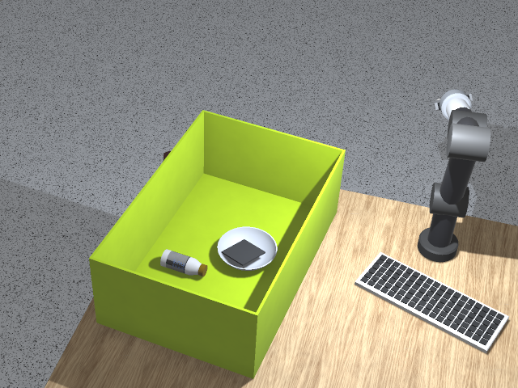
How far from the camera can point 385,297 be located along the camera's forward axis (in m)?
2.19

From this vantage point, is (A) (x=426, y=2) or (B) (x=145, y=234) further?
(A) (x=426, y=2)

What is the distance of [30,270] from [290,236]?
1.38m

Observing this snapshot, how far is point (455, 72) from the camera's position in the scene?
4.46m

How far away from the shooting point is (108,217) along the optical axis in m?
3.58

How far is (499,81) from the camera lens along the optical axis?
4417 millimetres

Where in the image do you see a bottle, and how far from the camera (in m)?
(183,263), 2.205 m

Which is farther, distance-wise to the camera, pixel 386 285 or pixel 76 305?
pixel 76 305

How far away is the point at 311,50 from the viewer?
4.55 meters

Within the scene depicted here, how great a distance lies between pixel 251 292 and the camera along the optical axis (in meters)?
2.20

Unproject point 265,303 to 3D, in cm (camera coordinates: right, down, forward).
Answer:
(1.3, 23.3, 189.6)

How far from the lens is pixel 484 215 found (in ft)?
12.09

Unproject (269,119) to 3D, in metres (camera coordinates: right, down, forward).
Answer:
(0.050, -0.344, 4.105)

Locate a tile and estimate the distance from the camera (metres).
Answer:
[243,252], 2.257 metres

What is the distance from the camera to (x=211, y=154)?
2463 mm

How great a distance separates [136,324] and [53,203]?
1.69 meters

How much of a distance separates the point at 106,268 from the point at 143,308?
0.13 metres

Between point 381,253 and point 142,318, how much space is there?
654 millimetres

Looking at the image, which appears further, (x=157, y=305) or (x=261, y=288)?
(x=261, y=288)
